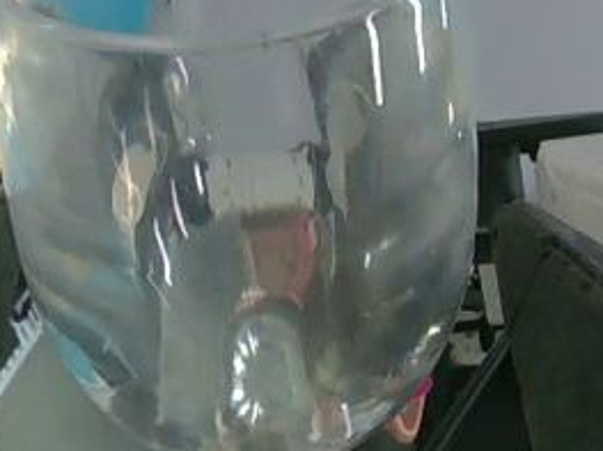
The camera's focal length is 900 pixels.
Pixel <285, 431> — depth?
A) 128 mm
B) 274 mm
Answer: A
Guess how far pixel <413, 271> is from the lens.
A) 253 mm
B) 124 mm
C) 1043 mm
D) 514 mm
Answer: B
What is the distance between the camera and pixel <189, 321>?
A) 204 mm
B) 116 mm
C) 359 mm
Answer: B
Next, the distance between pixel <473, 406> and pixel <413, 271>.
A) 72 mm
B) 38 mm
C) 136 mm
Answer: C
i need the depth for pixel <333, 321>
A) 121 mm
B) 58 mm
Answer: A
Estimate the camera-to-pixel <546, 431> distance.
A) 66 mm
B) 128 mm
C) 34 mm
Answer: B
